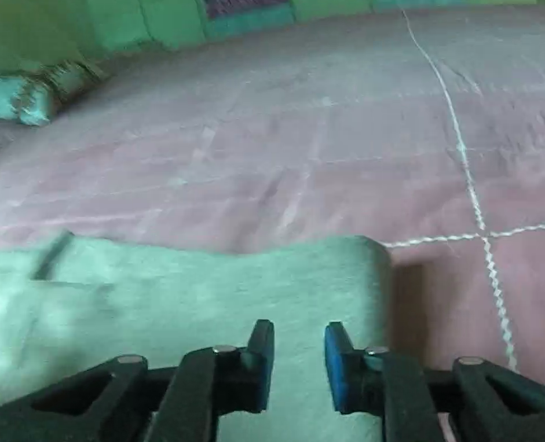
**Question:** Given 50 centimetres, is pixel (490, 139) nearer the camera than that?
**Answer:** Yes.

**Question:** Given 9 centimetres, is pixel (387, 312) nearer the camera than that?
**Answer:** No.

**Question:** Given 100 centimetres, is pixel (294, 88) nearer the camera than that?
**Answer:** Yes.

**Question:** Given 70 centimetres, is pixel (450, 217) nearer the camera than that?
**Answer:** Yes.

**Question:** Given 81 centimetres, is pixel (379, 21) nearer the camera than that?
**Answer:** No.

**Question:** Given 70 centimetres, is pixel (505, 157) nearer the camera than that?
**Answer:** Yes.

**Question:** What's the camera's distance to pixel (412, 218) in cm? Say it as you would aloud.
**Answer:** Thirty-two centimetres.

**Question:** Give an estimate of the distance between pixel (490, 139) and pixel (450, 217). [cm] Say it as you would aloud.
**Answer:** Fifteen centimetres.

